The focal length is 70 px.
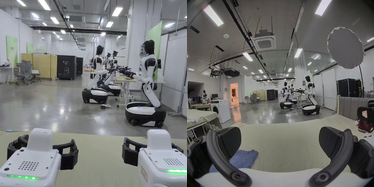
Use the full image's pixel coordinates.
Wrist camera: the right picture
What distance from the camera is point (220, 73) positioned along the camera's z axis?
5360 millimetres

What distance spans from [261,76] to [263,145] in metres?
8.740

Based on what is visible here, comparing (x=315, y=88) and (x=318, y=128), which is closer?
(x=318, y=128)

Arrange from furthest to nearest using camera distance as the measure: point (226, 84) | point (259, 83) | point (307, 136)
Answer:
point (259, 83) → point (226, 84) → point (307, 136)

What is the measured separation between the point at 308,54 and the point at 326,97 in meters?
5.944

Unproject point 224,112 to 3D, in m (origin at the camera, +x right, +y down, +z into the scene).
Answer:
(-2.085, 0.696, 1.968)

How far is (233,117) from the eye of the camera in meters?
2.565

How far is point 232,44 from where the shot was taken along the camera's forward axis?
12.295 ft

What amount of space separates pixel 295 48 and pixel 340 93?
5.535 metres

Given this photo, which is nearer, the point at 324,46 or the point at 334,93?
the point at 334,93

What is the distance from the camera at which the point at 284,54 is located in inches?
264.02

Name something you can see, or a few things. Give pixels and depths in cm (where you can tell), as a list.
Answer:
- washing machine [221, 110]: 183.2 cm
- blue short-sleeved shirt [244, 159]

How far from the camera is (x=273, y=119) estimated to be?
8.250 feet

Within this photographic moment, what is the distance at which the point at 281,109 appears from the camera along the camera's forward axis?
13.175 ft

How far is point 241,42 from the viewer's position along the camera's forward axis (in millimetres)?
3858

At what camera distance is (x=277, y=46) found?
17.791 ft

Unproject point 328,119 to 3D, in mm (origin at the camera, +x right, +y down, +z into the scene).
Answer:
(816, 442, 946)

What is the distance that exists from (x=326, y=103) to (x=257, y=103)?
586.6cm
